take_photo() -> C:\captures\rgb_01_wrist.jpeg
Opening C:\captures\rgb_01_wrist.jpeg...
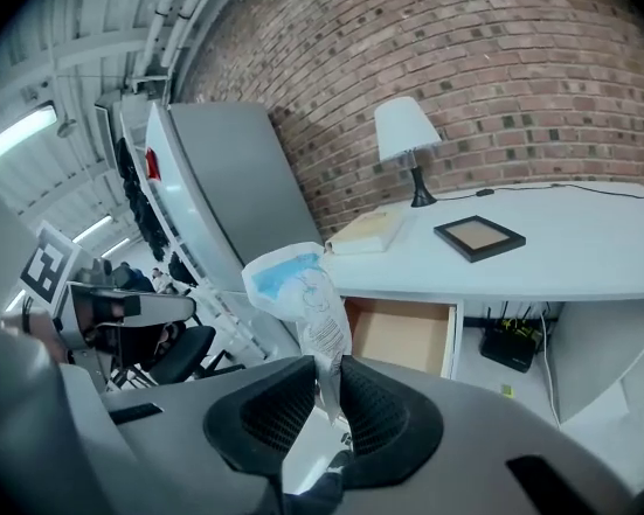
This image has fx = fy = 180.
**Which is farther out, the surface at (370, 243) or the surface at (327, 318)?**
surface at (370, 243)

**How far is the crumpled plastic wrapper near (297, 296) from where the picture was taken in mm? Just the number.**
98

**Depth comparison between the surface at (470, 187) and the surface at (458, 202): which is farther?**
surface at (470, 187)

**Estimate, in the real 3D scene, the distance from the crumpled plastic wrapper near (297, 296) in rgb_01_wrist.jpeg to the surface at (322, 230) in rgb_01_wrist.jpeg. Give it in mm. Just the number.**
1003

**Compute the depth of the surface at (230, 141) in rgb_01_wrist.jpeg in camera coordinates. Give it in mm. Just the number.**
645

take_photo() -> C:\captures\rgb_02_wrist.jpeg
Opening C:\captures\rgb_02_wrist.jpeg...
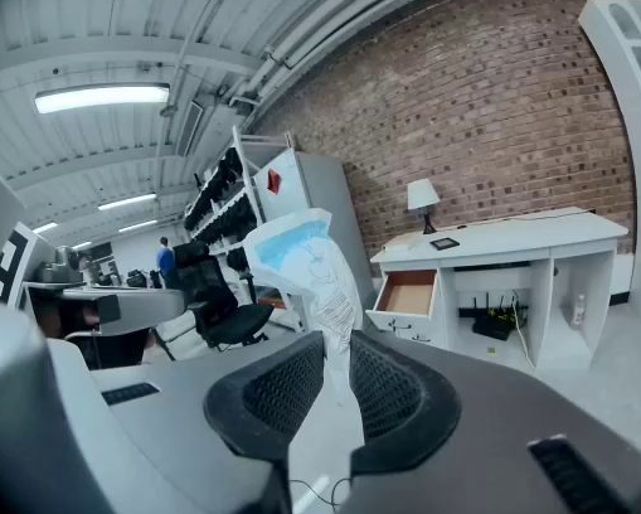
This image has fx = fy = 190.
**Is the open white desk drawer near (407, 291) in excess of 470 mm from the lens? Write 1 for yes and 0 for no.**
1

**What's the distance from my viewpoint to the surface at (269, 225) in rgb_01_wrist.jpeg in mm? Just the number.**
779

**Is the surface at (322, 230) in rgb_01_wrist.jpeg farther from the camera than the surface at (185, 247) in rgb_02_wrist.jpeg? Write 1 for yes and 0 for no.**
0

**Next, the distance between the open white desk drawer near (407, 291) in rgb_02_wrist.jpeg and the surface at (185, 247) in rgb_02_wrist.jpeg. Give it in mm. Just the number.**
1758

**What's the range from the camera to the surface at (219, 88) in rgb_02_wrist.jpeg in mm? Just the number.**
1626

